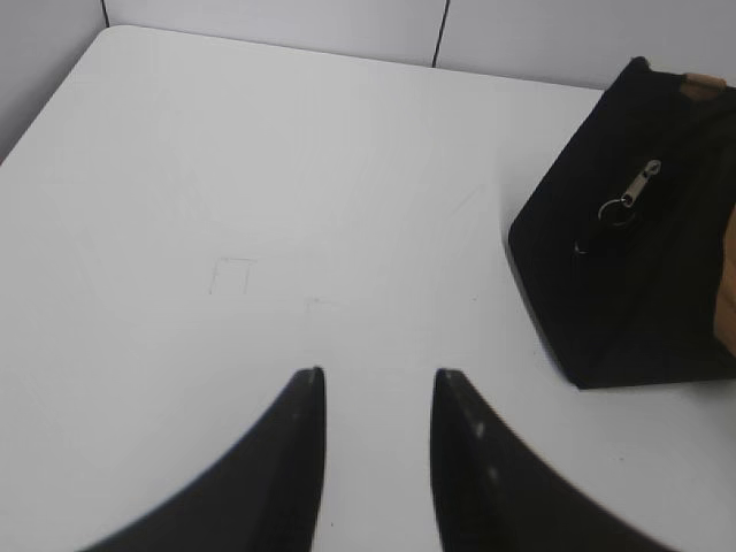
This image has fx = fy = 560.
Q1. is the surface at column 178, row 472 further away than 7in from cam
Return a boolean.
A1. true

Q2. whether the surface at column 152, row 305 is farther from the viewer than the surface at column 143, row 86
Return a boolean.
A2. false

Q3. How far back from the surface at column 464, row 472 is the surface at column 499, row 312 along the optical axis? I need it in inches. Just the number.
A3. 14.8

